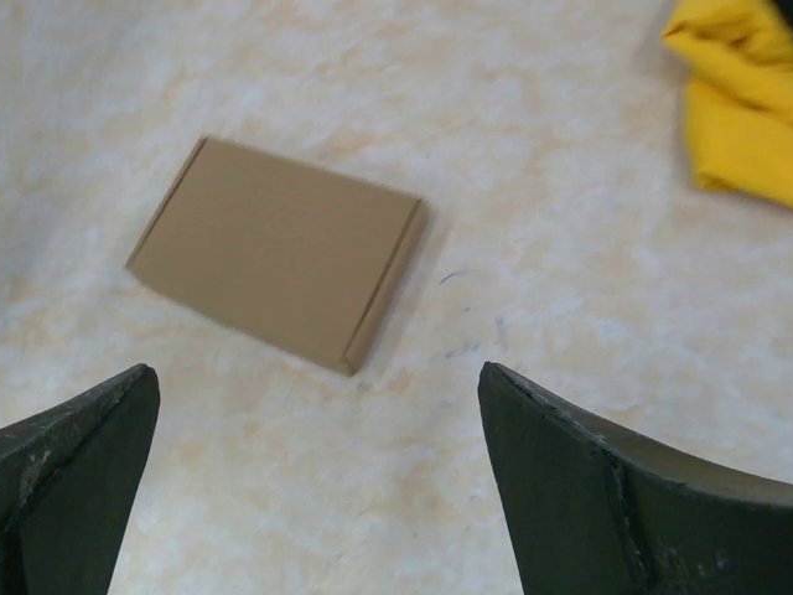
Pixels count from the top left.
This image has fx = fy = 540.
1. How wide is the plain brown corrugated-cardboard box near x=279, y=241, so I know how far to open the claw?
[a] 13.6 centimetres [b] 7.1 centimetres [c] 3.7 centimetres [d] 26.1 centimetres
a
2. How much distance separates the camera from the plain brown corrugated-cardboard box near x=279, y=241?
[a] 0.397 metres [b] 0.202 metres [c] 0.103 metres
a
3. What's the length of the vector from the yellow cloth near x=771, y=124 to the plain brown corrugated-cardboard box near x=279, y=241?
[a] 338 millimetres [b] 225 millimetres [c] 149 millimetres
a
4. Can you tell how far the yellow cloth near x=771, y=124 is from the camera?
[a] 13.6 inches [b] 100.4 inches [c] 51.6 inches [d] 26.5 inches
a
